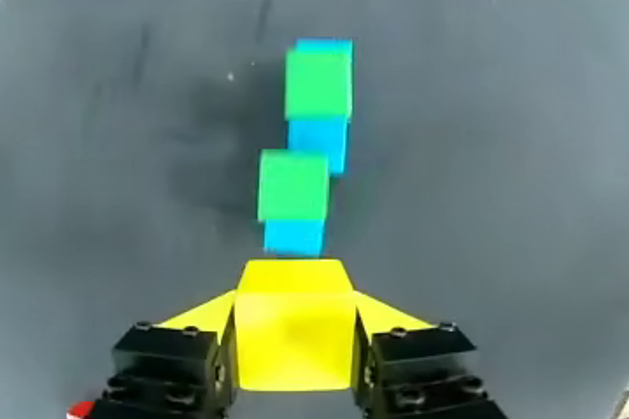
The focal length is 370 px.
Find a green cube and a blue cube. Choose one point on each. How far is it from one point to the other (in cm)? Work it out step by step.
Green cube: pixel (295, 176), depth ≈ 16.4 cm
Blue cube: pixel (298, 237), depth ≈ 19.2 cm
Gap in the image plane ≈ 3.4 cm
Depth gap = 19.2 - 16.4 = 2.8 cm
Straight-line distance = sqrt(gap in the image plane^2 + depth gap^2) = sqrt(3.4^2 + 2.8^2) = 4.4 cm
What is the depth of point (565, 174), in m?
0.20
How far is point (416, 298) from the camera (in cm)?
21.1
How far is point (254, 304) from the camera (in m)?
0.09
